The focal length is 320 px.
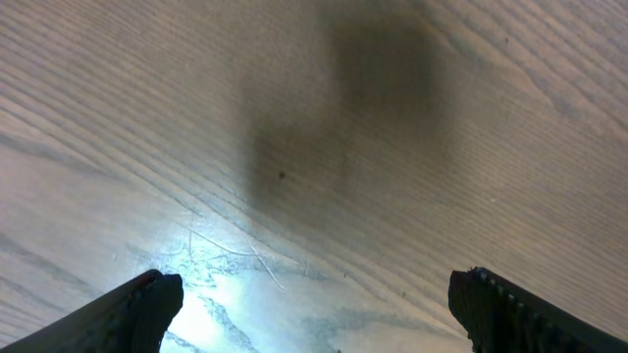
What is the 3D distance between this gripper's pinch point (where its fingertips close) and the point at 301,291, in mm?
120

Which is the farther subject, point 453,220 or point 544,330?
point 453,220

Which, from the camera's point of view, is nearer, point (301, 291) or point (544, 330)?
point (544, 330)

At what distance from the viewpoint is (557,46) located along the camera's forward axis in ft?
0.764

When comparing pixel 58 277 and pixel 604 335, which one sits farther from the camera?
pixel 58 277

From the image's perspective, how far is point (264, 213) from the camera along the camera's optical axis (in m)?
0.205

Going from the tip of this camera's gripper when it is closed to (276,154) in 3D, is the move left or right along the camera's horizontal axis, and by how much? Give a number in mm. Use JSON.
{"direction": "left", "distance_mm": 25}

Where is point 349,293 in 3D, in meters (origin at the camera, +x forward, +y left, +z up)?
(0.212, -0.022, -0.078)

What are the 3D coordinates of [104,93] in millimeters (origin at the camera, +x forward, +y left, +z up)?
(193, 130, 51)

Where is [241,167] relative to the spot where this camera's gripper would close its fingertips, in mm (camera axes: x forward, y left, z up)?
(108, 47, 40)

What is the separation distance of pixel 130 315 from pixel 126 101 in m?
0.160

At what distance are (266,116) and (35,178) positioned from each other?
143 millimetres

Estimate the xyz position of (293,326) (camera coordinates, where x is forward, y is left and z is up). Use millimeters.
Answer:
(207, 15, -97)

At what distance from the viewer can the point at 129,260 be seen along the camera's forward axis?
19.5 cm

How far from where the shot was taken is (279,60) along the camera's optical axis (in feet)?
0.678

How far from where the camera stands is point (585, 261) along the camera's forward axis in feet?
0.770

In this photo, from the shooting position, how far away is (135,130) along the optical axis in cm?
19.6

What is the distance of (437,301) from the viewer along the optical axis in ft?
0.720

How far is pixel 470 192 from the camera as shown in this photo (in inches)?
8.79

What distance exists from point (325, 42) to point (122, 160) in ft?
0.488

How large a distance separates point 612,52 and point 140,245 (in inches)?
14.25

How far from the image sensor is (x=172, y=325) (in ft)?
0.650

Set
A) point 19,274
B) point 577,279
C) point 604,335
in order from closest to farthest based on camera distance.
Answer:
point 604,335, point 19,274, point 577,279

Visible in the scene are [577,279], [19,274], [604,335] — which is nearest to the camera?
[604,335]

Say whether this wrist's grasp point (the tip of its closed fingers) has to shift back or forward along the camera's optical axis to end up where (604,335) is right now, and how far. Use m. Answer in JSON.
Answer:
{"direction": "back", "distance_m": 0.037}

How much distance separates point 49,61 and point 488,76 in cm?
28.5

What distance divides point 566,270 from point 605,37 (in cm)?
17.7
